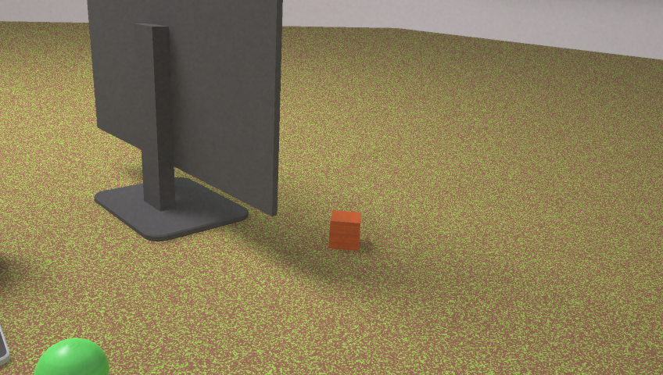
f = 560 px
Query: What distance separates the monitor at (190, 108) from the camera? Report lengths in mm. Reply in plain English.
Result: The monitor at (190, 108) sits about 784 mm away.
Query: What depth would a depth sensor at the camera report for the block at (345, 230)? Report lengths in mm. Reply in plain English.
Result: Estimated at 777 mm.
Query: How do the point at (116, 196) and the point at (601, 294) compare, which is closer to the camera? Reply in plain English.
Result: The point at (601, 294) sits closer.
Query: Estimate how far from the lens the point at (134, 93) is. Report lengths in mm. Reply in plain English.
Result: 908 mm, roughly.
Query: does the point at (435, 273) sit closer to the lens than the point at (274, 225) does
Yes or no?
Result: Yes
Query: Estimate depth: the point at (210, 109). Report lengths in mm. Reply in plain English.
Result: 745 mm.
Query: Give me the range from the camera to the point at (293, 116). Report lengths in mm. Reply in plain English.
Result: 1611 mm from the camera.
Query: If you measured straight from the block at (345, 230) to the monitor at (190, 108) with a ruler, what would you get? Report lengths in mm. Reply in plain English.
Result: About 273 mm, straight-line.
